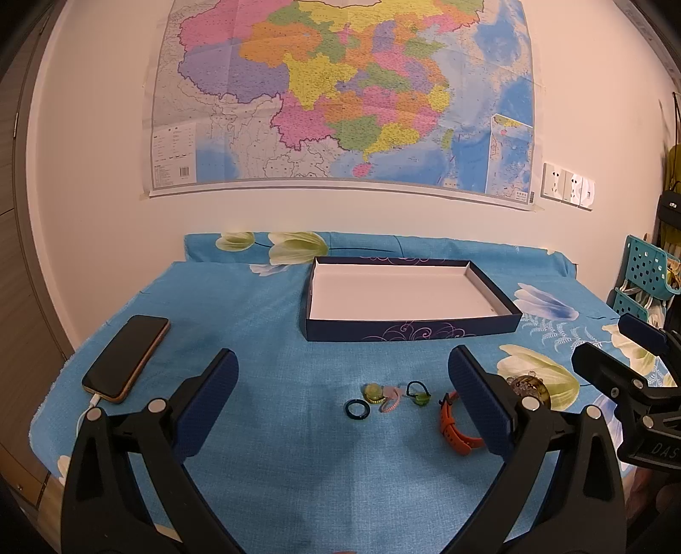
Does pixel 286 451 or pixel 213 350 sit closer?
pixel 286 451

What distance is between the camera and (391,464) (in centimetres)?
16.4

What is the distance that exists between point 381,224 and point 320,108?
0.271m

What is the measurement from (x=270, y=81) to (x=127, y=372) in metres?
0.538

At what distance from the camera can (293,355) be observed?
276 mm

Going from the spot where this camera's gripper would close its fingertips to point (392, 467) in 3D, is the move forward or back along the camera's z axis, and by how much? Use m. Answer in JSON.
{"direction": "forward", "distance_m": 0.031}

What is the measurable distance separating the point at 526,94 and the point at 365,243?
0.547m

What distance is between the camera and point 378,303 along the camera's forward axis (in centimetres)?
37.8

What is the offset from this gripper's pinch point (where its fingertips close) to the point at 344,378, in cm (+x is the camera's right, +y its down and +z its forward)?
(0.2, 7.0, 12.1)

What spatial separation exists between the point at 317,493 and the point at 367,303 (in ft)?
0.887

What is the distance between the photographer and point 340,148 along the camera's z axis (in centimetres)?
46.7

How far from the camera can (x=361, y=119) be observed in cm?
44.1

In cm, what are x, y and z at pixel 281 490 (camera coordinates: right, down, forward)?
(-4.4, 15.6, 13.8)

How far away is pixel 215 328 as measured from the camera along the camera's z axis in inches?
11.90

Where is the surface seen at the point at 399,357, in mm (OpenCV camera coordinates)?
(65, 93, 282)

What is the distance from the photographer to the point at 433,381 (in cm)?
24.6

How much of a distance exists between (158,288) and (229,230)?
21.2 cm

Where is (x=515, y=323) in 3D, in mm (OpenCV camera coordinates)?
(244, 68, 308)

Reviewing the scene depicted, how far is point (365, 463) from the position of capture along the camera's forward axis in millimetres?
165

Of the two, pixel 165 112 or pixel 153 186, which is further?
pixel 153 186

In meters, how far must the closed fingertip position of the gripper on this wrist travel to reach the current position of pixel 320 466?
0.117

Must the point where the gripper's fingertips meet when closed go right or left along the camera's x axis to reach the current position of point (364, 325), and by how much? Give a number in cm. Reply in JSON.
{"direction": "right", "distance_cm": 2.6}

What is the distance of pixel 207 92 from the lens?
40.0 cm

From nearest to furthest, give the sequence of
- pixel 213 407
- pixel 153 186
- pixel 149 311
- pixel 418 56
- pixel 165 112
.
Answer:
pixel 213 407
pixel 149 311
pixel 418 56
pixel 165 112
pixel 153 186

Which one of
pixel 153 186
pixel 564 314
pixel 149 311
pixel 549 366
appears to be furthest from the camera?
pixel 153 186

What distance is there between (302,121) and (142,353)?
47.1cm
